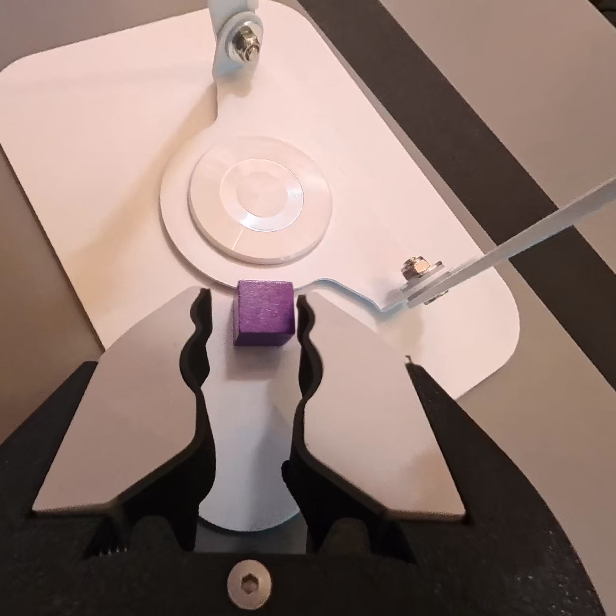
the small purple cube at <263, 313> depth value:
13 centimeters
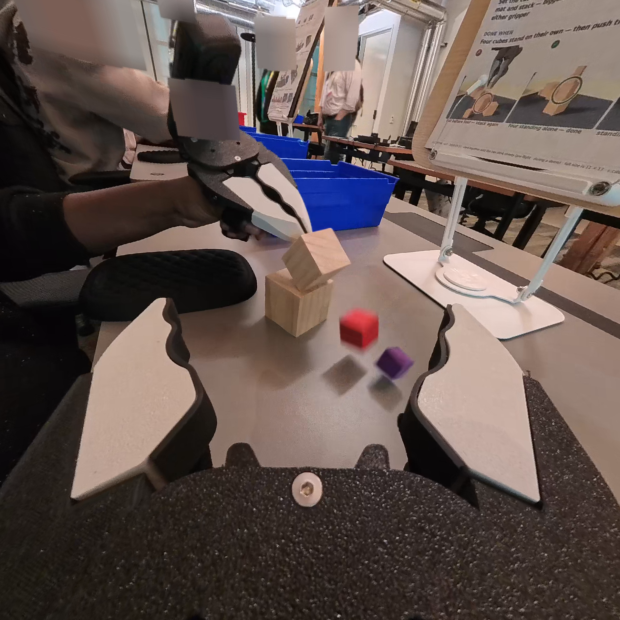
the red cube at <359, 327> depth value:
22 centimeters
